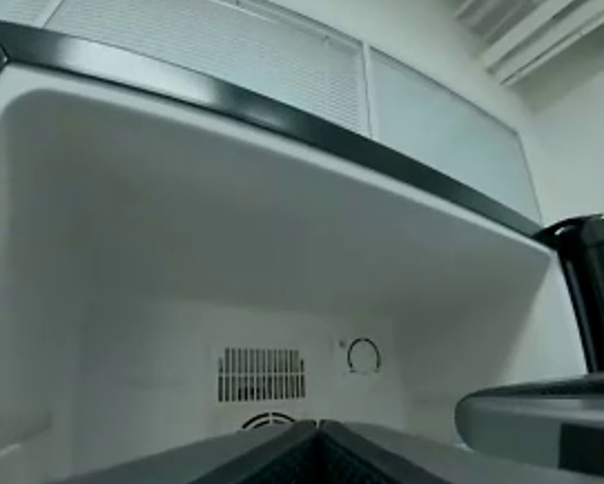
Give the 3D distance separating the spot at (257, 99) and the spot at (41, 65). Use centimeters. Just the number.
8
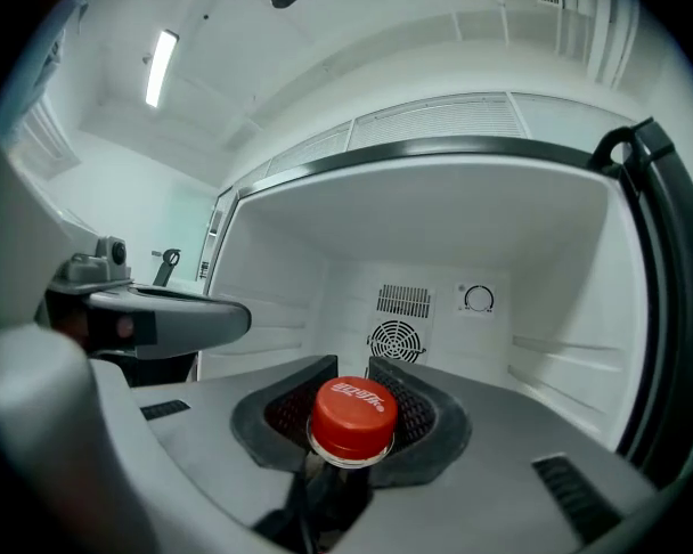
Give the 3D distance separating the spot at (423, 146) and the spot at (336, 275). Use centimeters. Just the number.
28
